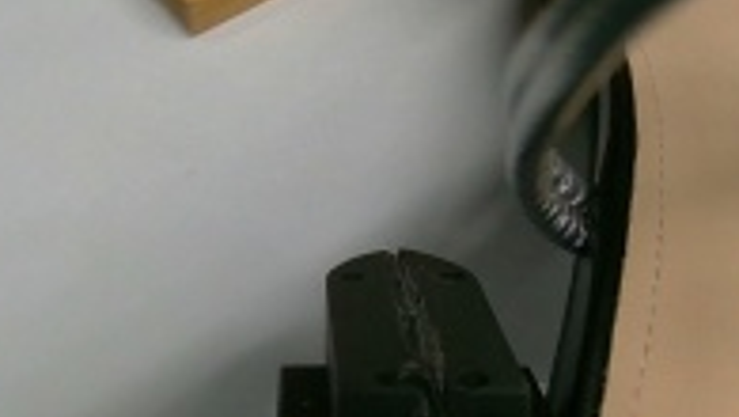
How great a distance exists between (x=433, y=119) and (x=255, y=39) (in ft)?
0.150

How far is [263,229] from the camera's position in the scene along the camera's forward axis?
168 mm

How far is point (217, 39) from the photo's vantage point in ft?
0.632

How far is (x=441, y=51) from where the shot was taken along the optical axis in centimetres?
19.8

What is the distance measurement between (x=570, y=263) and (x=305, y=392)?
9.1 centimetres

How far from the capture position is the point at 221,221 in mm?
168

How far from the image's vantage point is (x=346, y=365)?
0.084 metres

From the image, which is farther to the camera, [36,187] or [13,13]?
[13,13]

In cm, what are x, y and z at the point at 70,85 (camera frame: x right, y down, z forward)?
(-6.7, -2.7, 18.2)

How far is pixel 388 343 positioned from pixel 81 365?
0.083 m

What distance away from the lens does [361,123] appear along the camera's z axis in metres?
0.184

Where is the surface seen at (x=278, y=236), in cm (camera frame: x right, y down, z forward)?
(-1.9, 0.6, 16.7)

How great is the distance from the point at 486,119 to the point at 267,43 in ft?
0.176

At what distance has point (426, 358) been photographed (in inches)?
3.36

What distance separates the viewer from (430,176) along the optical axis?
0.587ft

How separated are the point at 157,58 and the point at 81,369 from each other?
7.5 centimetres

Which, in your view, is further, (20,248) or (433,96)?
(433,96)

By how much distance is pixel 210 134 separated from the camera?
0.179m

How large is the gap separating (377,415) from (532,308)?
0.091 meters

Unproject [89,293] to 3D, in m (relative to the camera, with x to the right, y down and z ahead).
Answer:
(-0.055, 0.017, 0.156)
